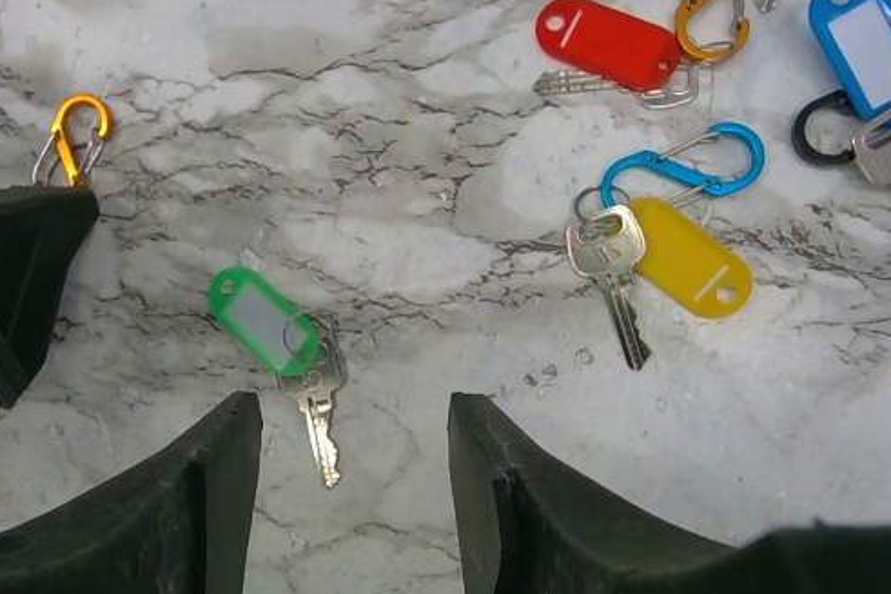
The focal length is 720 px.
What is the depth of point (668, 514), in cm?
22.9
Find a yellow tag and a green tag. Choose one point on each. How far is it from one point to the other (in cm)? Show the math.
Yellow tag: at (706, 278), depth: about 22.5 cm
Green tag: at (247, 306), depth: about 25.7 cm
Offset in the image plane: about 15.1 cm
Depth offset = 25.7 - 22.5 = 3.2 cm
Straight-line distance = sqrt(offset in the image plane^2 + depth offset^2) = sqrt(15.1^2 + 3.2^2) = 15.4 cm
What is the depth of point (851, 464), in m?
0.22
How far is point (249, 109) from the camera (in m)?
0.26
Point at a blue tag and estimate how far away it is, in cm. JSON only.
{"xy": [864, 37], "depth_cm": 21.4}
